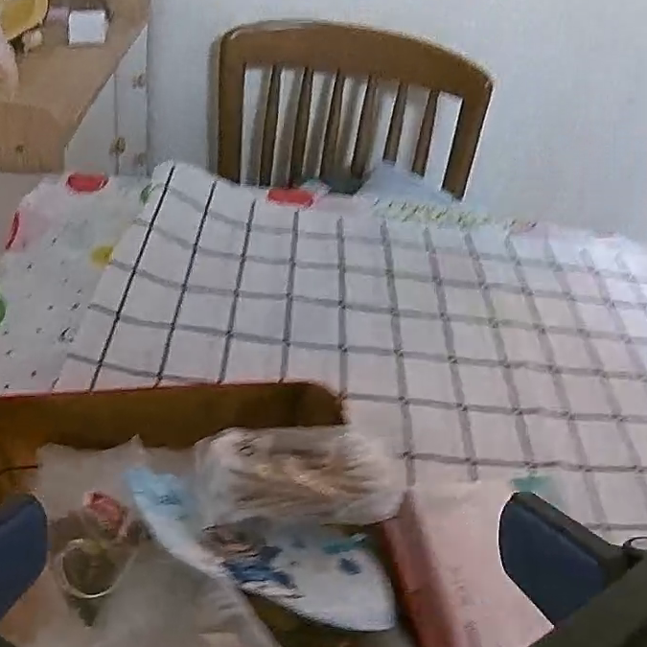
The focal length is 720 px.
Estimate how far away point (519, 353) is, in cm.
49.8
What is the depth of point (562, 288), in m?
0.57
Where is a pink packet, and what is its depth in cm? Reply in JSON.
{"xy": [460, 573], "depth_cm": 32.0}
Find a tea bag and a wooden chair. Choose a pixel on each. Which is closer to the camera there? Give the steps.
Tea bag: pixel (91, 559), depth ~ 25.5 cm
Wooden chair: pixel (350, 103), depth ~ 120.6 cm
Depths: 25.5 < 120.6
Closer: tea bag
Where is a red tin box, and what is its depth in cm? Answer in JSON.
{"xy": [129, 403], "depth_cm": 34.9}
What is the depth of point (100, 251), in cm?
55.3
